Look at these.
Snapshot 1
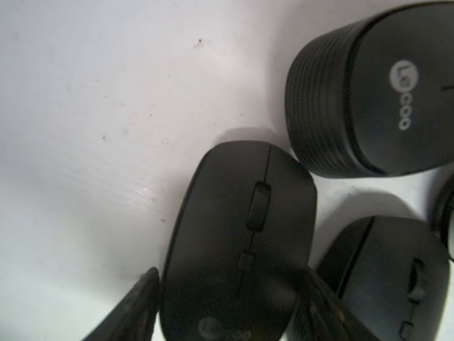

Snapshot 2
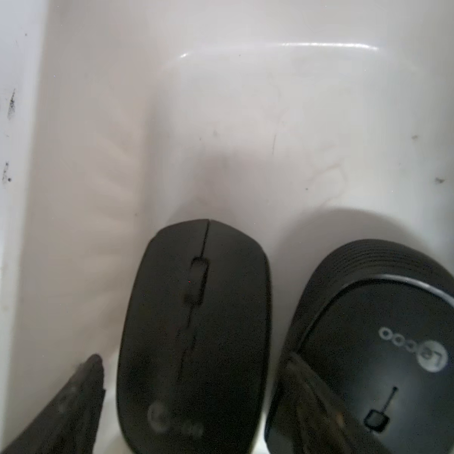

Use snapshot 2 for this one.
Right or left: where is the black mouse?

Right.

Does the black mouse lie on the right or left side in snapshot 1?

Right.

